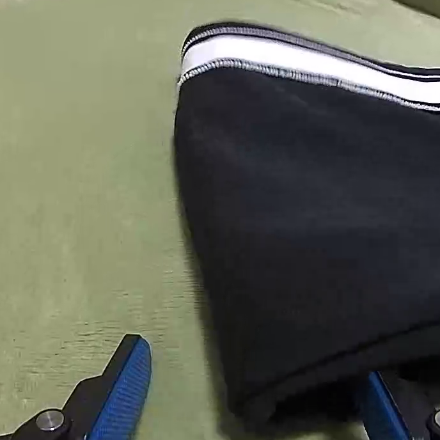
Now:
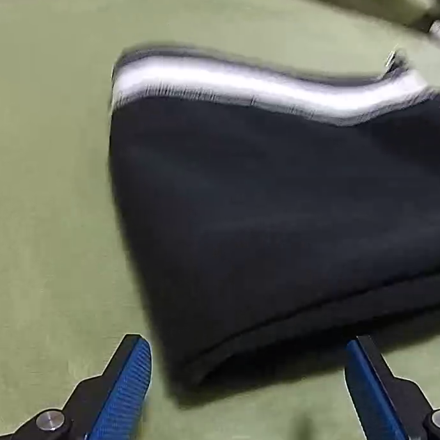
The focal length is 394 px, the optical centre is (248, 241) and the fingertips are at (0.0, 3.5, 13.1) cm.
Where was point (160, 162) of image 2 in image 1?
[230, 143]
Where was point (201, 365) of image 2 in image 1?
[272, 395]
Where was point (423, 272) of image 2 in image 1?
out of view
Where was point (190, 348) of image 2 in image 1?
[260, 371]
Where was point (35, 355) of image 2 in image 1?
[63, 348]
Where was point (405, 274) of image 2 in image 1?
out of view
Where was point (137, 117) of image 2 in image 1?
[208, 90]
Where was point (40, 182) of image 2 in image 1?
[92, 158]
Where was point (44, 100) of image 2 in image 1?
[107, 74]
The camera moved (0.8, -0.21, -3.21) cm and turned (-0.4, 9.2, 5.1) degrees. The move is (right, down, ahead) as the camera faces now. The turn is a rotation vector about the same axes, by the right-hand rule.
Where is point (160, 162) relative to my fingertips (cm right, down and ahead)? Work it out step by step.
Same point in image 1: (230, 143)
Lens distortion: small
Without the rotation = (230, 143) rotated by (0.4, -9.2, -5.1) degrees = (156, 143)
Parallax in y = 143 − 162 = -19 px
Pixels from centre = 143 − 241 = -98 px
Depth = (focal length × move down − pixels from centre × move ahead) ÷ parallax = (394 × (-0.21) − (-98) × (-3.21)) ÷ (-19) = (-82.74 − 314.58) ÷ (-19) = -397.32 ÷ (-19) = 20.9 cm
Right of the camera ≈ -4.8 cm
Down from the camera ≈ -4.3 cm
From the fingertips = (right, down, depth) − fingertips = (-4.8, -4.3, 20.9) − (0.0, 3.5, 13.1) = (-4.8, -7.8, 7.8) cm
Between the fingers? no
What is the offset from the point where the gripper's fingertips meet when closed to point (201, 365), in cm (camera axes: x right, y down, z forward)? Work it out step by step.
Same point in image 1: (272, 395)
Lens distortion: too large to triangulate
Estimated depth ≈ 14.6 cm
Right of the camera ≈ -1.8 cm
Down from the camera ≈ 4.8 cm
From the fingertips = (right, down, depth) − fingertips = (-1.8, 4.8, 14.6) − (0.0, 3.5, 13.1) = (-1.8, 1.3, 1.5) cm
Between the fingers? maybe
